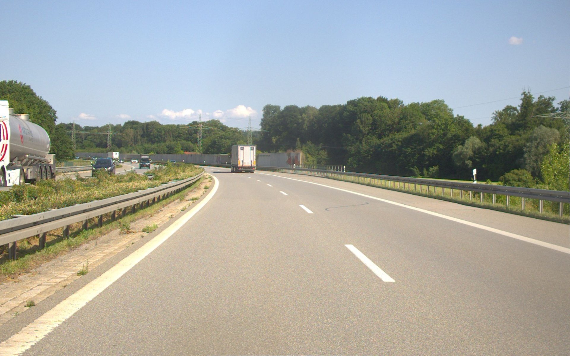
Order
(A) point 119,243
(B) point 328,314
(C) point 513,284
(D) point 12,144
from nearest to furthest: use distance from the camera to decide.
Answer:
1. (B) point 328,314
2. (C) point 513,284
3. (A) point 119,243
4. (D) point 12,144

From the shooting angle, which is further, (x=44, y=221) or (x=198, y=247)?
(x=198, y=247)

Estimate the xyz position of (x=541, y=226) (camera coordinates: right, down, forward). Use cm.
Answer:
(604, 121, 2381)

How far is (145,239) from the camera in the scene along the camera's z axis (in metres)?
19.8

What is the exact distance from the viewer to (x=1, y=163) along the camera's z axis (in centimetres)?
4118

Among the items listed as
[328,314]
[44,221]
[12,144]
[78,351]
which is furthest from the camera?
[12,144]

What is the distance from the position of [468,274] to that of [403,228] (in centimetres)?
922

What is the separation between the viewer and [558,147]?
40.7m

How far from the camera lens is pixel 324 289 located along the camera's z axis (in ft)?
39.5

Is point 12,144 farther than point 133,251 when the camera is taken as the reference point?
Yes

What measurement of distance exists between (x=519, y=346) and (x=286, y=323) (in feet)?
7.38

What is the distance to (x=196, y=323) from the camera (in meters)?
9.54

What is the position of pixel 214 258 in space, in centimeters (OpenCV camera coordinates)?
(-108, 131, 1599)

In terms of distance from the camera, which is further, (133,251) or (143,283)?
(133,251)

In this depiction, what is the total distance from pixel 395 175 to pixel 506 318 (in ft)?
178

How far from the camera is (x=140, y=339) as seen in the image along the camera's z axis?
865cm

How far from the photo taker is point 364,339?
8711 millimetres

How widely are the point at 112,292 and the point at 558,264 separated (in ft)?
23.0

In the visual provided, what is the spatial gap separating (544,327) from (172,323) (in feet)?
11.3

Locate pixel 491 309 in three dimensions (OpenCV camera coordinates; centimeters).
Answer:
(213, 137, 1040)

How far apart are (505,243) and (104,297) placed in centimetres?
970

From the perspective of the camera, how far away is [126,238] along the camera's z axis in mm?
20081

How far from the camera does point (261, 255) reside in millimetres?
16433
